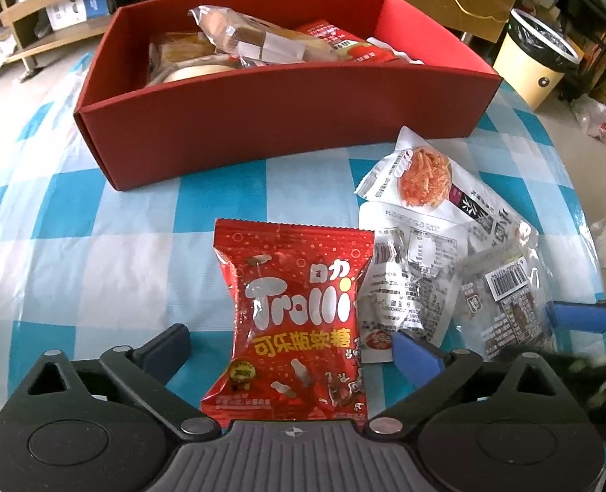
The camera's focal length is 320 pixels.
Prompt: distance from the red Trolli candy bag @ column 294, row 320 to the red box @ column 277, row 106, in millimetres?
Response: roughly 115 millimetres

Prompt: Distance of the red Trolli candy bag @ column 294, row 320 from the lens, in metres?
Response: roughly 0.139 metres

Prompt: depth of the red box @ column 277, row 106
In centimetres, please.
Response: roughly 16.8 centimetres

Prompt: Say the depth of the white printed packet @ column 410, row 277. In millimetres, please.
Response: roughly 160 millimetres

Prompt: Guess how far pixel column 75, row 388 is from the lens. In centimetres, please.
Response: roughly 6.0 centimetres

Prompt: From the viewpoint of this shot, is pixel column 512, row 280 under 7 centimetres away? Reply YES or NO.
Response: NO

